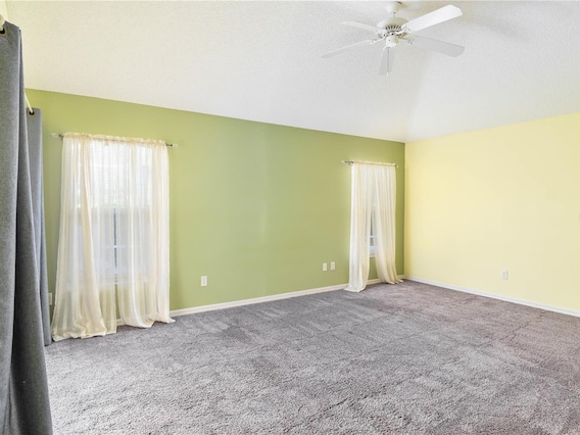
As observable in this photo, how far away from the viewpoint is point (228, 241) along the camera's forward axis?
4.56 m

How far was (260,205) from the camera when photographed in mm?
4815

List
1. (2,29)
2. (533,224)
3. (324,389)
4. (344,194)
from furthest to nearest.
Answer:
(344,194) → (533,224) → (324,389) → (2,29)

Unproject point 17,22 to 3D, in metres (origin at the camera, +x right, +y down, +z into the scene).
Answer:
(-2.09, -1.49, 2.79)

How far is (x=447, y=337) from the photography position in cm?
354

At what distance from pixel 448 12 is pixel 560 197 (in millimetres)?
3282

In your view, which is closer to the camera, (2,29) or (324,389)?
(2,29)

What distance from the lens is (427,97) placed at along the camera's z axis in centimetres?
466

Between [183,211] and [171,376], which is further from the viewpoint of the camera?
[183,211]

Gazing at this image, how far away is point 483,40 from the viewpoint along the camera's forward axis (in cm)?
340

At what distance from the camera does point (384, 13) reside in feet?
9.89

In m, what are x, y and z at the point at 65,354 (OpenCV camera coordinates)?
(-1.92, 1.18, 3.12)

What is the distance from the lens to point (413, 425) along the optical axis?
213 centimetres

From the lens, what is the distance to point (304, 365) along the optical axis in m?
2.92

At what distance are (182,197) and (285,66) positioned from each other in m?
1.85

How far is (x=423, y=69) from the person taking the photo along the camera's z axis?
4.09m

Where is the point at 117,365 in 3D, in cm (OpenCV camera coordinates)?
(-139, 119, 294)

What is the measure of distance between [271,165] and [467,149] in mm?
2917

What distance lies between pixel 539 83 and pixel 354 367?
3549 mm

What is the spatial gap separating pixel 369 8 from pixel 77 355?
12.4ft

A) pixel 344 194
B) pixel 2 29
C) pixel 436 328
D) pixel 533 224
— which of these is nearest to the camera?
pixel 2 29

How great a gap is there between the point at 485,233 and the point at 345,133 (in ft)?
8.12

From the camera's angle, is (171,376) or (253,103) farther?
(253,103)
